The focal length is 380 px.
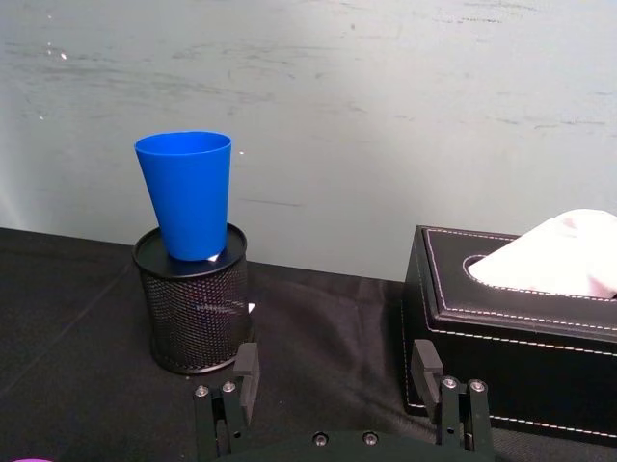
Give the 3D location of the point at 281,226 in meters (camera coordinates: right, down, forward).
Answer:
(-0.051, -0.009, 0.729)

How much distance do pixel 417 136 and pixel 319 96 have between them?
0.167 metres

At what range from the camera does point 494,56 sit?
1.714 feet

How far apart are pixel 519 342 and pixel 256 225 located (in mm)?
562

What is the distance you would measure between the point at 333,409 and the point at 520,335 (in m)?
0.139

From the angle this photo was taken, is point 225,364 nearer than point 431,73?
Yes

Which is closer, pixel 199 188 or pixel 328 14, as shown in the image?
pixel 199 188

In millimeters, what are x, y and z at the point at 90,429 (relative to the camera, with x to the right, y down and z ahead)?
(-149, 136, 257)

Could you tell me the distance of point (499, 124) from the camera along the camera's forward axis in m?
0.563

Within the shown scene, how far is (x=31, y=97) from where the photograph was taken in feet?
2.318

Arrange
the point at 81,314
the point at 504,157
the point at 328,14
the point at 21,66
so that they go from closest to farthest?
the point at 81,314
the point at 328,14
the point at 504,157
the point at 21,66

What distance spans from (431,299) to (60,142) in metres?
0.782

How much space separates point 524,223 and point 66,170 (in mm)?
877

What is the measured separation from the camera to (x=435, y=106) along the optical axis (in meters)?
0.570

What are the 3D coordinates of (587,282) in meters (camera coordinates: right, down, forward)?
(0.202, 0.037, 0.271)

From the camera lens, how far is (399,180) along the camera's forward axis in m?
0.637

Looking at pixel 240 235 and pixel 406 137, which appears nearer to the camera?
pixel 240 235

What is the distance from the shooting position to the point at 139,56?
0.627 metres

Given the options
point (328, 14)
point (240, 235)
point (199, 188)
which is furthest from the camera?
point (328, 14)

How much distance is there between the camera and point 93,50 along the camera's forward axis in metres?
0.639

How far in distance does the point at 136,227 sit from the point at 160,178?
633mm

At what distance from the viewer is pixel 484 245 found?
31.6 cm

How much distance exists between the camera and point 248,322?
0.327 metres
